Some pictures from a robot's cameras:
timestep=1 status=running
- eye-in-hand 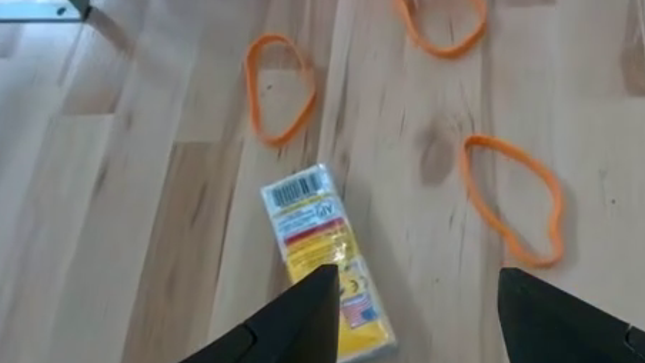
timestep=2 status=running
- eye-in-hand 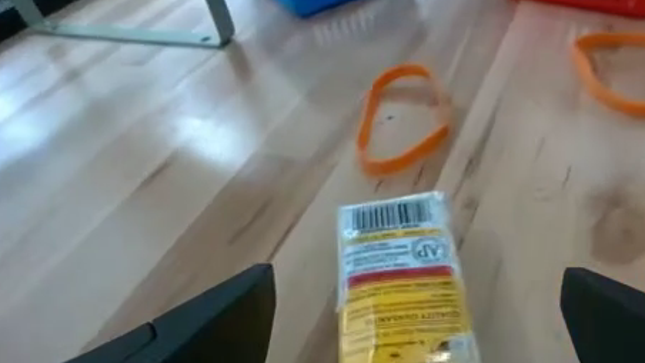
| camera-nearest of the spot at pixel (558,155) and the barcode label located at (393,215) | the barcode label located at (393,215) |
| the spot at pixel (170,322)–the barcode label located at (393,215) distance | 84 mm |
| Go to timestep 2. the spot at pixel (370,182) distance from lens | 184 mm |
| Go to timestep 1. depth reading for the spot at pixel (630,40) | 242 mm |
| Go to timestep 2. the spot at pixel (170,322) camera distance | 80 mm |
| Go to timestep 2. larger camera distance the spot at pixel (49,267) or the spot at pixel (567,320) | the spot at pixel (49,267) |
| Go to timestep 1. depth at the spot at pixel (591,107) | 231 mm |
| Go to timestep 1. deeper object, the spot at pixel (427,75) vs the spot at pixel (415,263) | the spot at pixel (427,75) |
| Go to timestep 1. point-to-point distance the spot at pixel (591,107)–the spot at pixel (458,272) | 114 mm |
